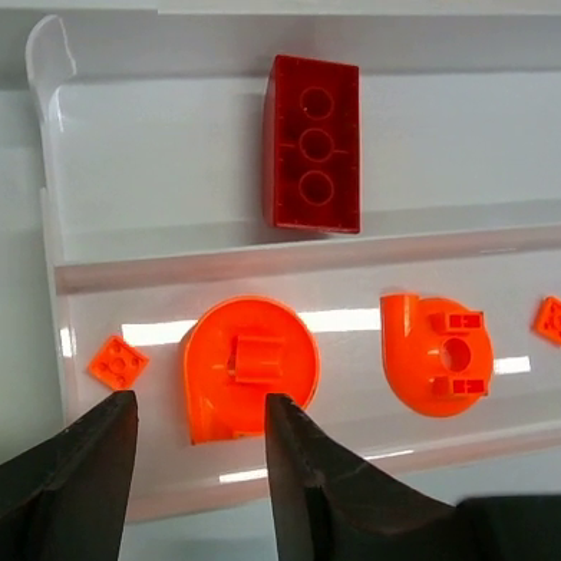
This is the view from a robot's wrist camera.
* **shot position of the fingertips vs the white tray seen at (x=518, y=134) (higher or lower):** lower
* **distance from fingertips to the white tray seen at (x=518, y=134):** 19 centimeters
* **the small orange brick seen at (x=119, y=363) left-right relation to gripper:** left
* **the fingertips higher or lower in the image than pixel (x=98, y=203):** lower
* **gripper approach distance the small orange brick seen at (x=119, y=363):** 4 centimeters
